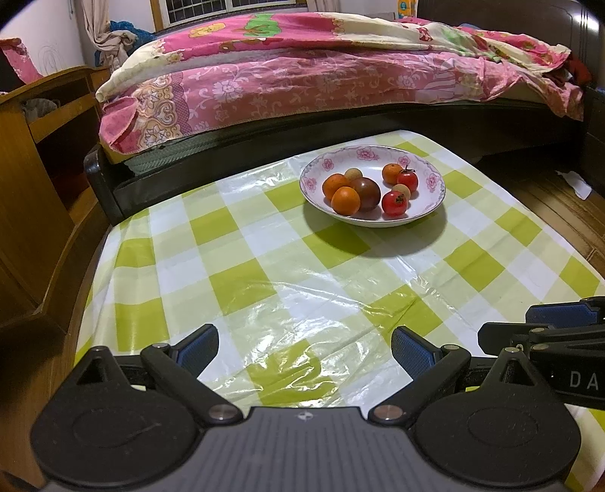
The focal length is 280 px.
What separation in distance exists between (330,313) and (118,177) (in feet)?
1.273

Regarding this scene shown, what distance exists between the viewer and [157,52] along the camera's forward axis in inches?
14.44

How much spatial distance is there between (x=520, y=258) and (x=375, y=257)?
0.585 ft

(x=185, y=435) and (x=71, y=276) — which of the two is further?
(x=71, y=276)

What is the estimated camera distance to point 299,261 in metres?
0.290

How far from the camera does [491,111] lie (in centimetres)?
52.4

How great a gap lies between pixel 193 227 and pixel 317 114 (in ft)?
0.890

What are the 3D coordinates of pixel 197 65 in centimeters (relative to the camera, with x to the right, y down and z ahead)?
(-17.0, -31.2, 34.2)

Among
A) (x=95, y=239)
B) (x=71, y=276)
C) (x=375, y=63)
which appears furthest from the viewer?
(x=95, y=239)

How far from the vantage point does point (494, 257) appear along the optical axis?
0.858 ft

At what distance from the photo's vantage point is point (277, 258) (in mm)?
294

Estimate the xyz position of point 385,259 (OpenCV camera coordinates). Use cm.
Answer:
(8.4, -0.3, 28.1)

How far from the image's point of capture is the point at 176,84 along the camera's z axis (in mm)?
327

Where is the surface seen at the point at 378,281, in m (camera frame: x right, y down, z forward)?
(0.071, 0.019, 0.263)

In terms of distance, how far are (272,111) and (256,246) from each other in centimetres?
22.6

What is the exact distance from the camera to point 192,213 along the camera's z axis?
36.2 cm

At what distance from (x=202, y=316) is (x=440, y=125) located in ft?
1.886

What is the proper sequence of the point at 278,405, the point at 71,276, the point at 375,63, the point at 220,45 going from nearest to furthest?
the point at 278,405
the point at 220,45
the point at 375,63
the point at 71,276

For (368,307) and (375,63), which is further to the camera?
(375,63)

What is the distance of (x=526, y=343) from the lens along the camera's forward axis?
0.095 metres

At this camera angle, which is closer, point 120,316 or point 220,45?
point 120,316

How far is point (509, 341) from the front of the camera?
0.115 metres

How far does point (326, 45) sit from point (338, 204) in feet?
1.064
